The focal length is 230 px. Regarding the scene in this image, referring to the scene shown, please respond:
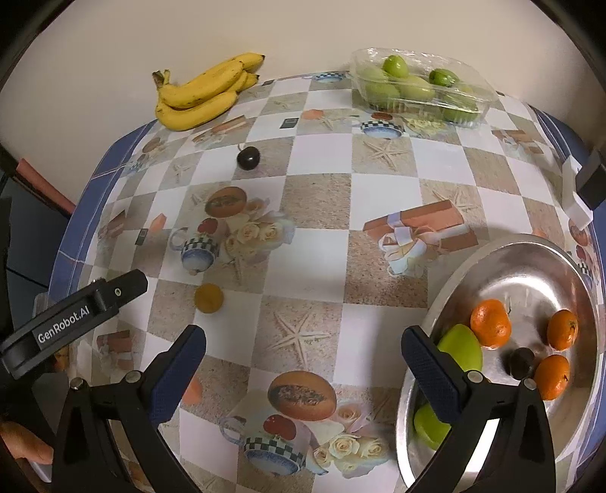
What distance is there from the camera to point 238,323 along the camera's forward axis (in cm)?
18.8

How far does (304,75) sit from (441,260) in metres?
0.38

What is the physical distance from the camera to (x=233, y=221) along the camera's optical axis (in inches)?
8.89

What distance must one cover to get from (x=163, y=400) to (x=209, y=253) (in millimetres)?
174

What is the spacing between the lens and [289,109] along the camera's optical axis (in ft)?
0.91

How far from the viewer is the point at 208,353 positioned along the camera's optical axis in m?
0.18

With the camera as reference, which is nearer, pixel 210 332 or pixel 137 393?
pixel 137 393

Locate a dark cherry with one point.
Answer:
(522, 362)

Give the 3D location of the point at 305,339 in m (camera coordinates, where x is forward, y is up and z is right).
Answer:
(0.171, -0.060, 0.002)

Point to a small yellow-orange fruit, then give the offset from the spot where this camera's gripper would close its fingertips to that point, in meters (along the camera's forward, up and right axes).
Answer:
(208, 299), offset (0.062, 0.003, -0.083)

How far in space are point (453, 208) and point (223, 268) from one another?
0.22 metres

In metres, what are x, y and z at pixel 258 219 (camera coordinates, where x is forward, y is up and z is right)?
(0.219, 0.039, -0.042)

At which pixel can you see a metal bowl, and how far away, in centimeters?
(492, 266), 13.4 centimeters

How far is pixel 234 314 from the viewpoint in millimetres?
191

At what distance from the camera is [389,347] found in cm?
15.5

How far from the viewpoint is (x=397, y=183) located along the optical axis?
198 millimetres

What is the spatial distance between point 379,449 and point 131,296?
0.21 metres

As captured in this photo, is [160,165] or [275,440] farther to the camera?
[160,165]

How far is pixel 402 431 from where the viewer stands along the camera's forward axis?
0.341ft
